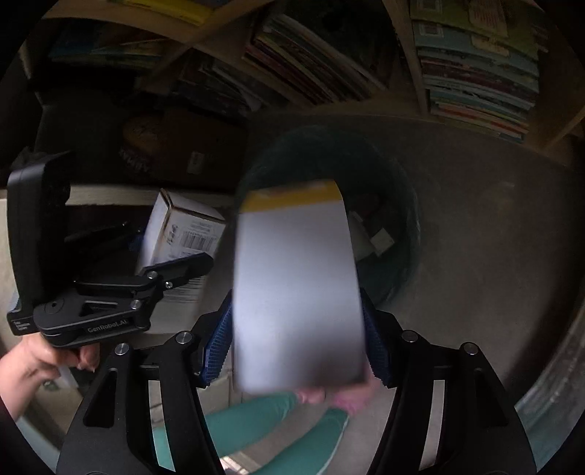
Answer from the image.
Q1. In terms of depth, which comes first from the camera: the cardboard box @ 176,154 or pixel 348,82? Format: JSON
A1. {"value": "pixel 348,82"}

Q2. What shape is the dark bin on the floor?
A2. Its outline looks round.

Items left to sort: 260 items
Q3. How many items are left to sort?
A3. There are 260 items left to sort.

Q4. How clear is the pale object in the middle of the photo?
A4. It is blurry, and the scene around it is dim.

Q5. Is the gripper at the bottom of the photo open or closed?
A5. Partly open

